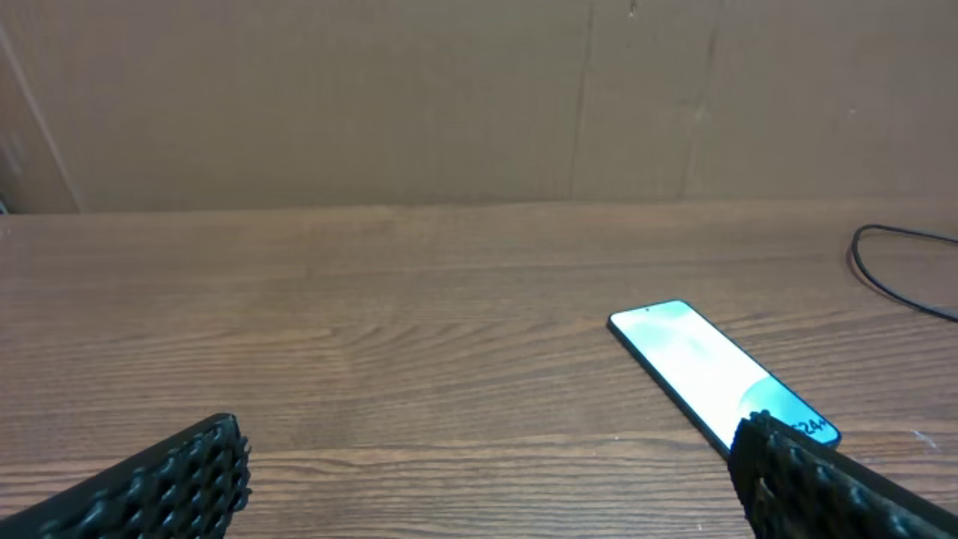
Q1. How much farther forward along the tool axis is the phone located at (716, 382) than the fingertips? Answer in cm.
A1. Approx. 19.6 centimetres

Q2. How far is the phone located at (716, 382) displaced sideways from the gripper fingers? Answer in cm.
A2. Right 16.3 centimetres

